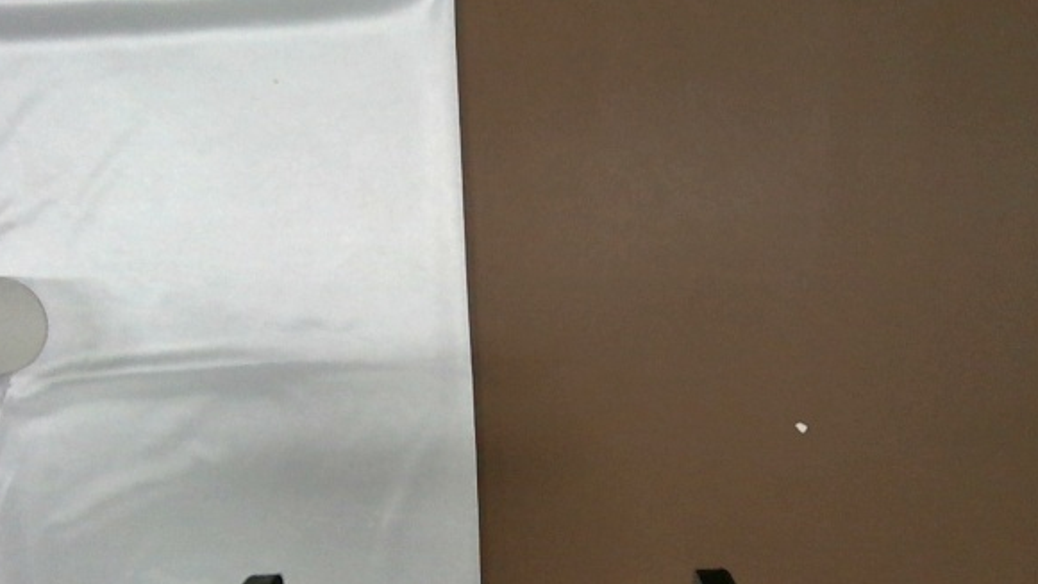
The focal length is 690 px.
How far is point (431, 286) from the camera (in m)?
0.610
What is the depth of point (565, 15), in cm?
58.5
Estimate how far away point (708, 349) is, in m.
0.610
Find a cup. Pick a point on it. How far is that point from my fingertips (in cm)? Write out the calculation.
Where the fingertips would meet: pixel (493, 581), depth ≈ 16.4 cm
Cup: pixel (8, 327), depth ≈ 58.2 cm
Forward = object depth - fingertip depth = 58.2 - 16.4 = 41.8 cm
Right of the fingertips ≈ -44.0 cm
Down from the fingertips ≈ -6.1 cm
Straight-line distance = √(forward² + right² + down²) = √(41.8² + (-44.0)² + (-6.1)²) = 61.0 cm
